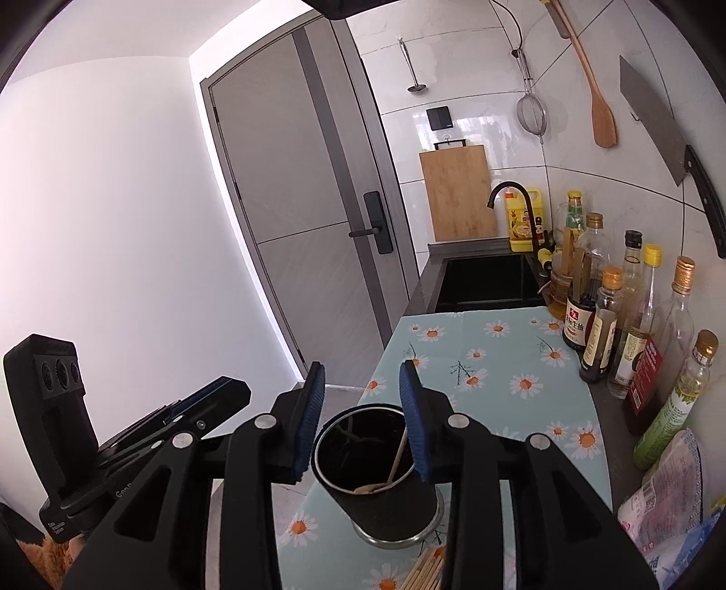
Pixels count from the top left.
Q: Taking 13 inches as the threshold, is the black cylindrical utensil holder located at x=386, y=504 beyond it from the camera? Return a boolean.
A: false
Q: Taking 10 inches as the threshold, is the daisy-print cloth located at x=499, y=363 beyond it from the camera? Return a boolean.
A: true
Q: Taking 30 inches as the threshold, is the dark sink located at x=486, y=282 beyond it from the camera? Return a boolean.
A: true
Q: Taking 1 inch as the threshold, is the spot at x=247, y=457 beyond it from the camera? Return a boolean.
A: true
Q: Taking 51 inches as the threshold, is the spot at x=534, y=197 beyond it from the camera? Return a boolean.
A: false
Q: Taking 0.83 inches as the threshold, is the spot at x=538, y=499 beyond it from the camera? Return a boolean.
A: true
